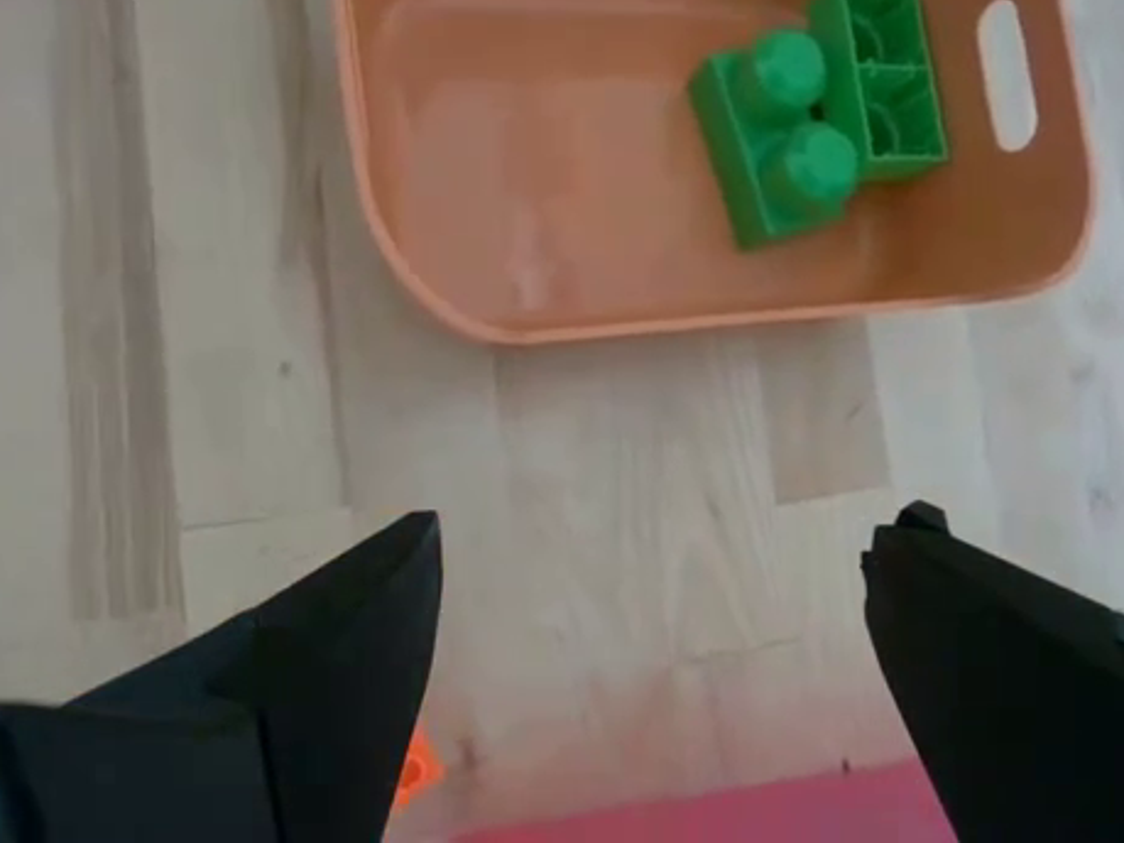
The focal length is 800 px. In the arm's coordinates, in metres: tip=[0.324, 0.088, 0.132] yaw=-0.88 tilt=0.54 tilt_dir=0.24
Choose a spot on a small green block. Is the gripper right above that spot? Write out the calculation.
Small green block: pixel (868, 11)
Spot straight below the gripper: (487, 518)
Gap right in the picture ≈ 0.119 m
Gap up in the picture ≈ 0.166 m
Picture right, in the arm's axes = (cos(yaw), sin(yaw)) = (cos(-0.88), sin(-0.88)) = (0.637, -0.771)
Picture up, in the arm's axes = (-sin(yaw), cos(yaw)) = (0.771, 0.637)
Move = gap right × picture right + gap up × picture up = 0.119 × (0.637, -0.771) + 0.166 × (0.771, 0.637) = (0.204, 0.014) m
Goal = tip + move = (0.324, 0.088) + (0.204, 0.014) = (0.528, 0.102) m
Distance to move = √(0.204² + 0.014²) = 0.204 m
Lined up (within 0.02 m)? 0.204 ≥ 0.02, so no
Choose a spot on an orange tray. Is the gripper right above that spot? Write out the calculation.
Orange tray: pixel (513, 60)
Spot straight below the gripper: (487, 518)
Gap right in the picture ≈ 0.005 m
Gap up in the picture ≈ 0.148 m
Picture right, in the arm's axes = (cos(yaw), sin(yaw)) = (cos(-0.88), sin(-0.88)) = (0.637, -0.771)
Picture up, in the arm's axes = (-sin(yaw), cos(yaw)) = (0.771, 0.637)
Move = gap right × picture right + gap up × picture up = 0.005 × (0.637, -0.771) + 0.148 × (0.771, 0.637) = (0.117, 0.090) m
Goal = tip + move = (0.324, 0.088) + (0.117, 0.090) = (0.441, 0.178) m
Distance to move = √(0.117² + 0.090²) = 0.148 m
Lined up (within 0.02 m)? 0.148 ≥ 0.02, so no
